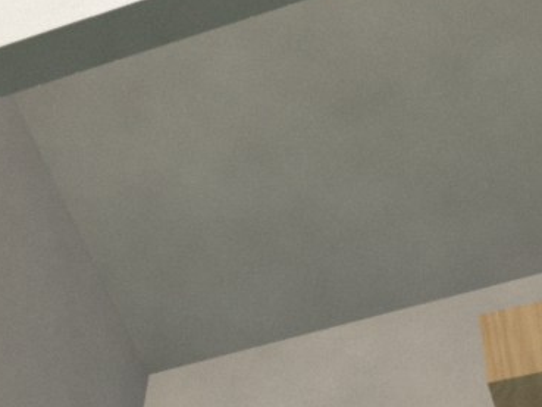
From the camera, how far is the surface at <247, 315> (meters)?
around 0.549 m
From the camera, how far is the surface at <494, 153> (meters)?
around 0.505 m
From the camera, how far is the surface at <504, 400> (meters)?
around 0.424 m
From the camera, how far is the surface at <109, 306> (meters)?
around 0.540 m
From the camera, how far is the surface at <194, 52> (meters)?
around 0.484 m
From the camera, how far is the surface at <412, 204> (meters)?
around 0.518 m
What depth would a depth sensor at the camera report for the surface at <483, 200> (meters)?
around 0.516 m
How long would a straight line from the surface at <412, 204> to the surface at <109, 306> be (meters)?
around 0.145 m
